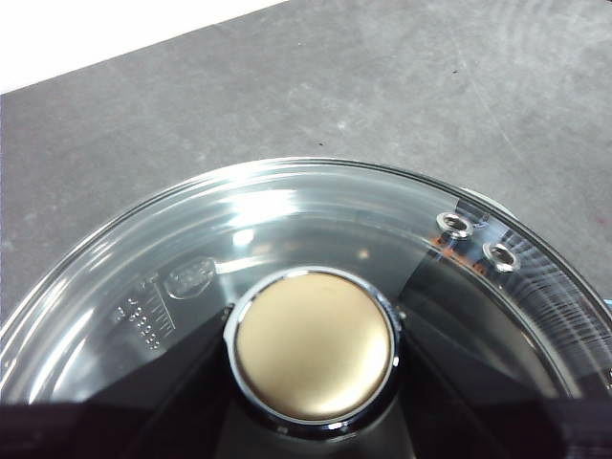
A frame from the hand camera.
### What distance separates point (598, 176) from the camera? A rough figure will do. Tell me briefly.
43cm or so.

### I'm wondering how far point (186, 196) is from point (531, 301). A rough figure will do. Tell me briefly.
Approximately 13cm.

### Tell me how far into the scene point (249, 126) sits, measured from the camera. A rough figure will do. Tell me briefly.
Roughly 47cm from the viewpoint.

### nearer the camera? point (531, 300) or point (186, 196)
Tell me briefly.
That's point (531, 300).

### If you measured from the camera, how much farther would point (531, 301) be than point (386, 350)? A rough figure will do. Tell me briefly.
Depth difference is 5cm.

